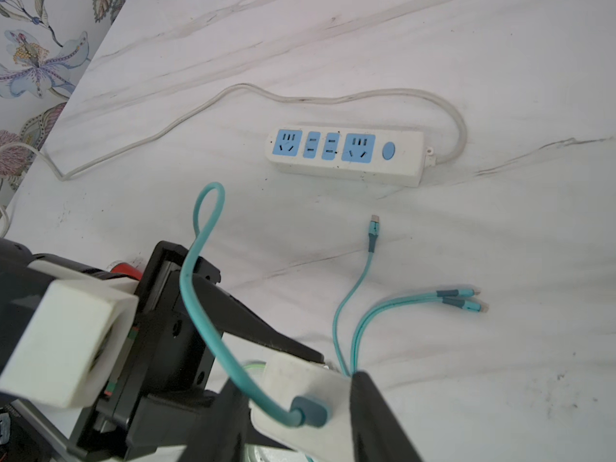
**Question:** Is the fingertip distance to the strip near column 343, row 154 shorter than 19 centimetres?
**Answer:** Nope

